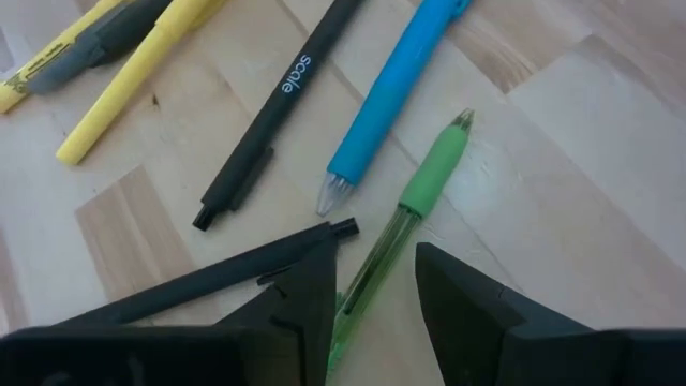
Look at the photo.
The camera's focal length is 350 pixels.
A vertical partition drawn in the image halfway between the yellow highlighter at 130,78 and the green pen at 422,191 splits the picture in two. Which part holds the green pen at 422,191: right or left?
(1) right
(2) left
1
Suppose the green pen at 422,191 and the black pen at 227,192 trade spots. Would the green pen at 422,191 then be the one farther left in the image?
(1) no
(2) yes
2
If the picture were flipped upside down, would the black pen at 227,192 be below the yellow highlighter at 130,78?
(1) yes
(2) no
2
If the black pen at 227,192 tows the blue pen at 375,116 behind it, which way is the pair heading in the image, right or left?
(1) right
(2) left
2
